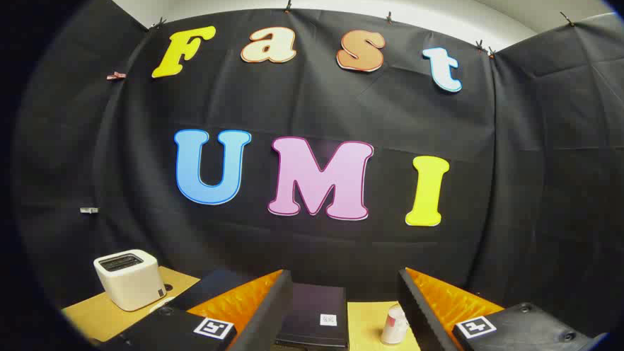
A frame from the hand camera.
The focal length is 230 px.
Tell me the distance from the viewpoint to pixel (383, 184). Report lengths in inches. approximately 32.4 in
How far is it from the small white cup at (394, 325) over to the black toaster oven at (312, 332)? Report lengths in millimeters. approximately 231 mm
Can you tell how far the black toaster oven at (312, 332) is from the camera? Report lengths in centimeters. approximately 30.7 cm
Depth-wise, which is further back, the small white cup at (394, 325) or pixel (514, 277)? pixel (514, 277)
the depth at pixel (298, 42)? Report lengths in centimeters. approximately 84.9 cm
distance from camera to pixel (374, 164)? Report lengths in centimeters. approximately 82.6 cm
